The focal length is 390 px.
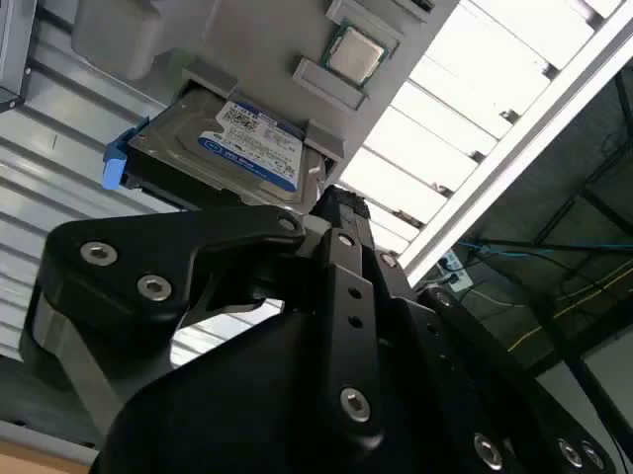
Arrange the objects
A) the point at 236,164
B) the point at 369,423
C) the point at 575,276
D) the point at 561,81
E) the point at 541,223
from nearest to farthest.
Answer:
1. the point at 369,423
2. the point at 236,164
3. the point at 561,81
4. the point at 541,223
5. the point at 575,276

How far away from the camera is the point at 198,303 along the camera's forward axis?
0.324 feet

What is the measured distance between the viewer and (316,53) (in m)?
0.28

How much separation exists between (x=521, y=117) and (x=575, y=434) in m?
0.29

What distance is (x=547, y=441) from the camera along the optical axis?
75 millimetres

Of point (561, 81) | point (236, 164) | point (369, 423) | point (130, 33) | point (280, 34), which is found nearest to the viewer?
point (369, 423)

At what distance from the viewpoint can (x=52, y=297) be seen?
7.0 cm

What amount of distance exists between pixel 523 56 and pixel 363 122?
128 mm

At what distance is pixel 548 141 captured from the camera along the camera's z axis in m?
0.32

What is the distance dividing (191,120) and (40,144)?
0.21m

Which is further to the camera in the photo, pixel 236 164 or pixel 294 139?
pixel 294 139

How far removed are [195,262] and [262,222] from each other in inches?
1.00

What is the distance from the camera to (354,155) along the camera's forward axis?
0.33 metres

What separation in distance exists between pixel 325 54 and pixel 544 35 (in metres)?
0.16

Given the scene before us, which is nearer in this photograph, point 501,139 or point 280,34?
point 280,34

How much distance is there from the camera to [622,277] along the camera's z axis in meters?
1.39

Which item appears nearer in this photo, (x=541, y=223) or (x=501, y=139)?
(x=501, y=139)

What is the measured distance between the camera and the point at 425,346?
0.279 ft

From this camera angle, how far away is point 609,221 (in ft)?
4.11

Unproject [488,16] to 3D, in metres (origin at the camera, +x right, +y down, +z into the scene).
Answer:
(0.123, -0.156, 0.276)

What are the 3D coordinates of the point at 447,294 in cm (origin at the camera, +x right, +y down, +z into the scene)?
(4.0, 1.8, 11.7)

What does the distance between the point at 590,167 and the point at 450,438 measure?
141.5cm

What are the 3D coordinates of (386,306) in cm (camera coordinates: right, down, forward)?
(1.9, 1.9, 10.4)
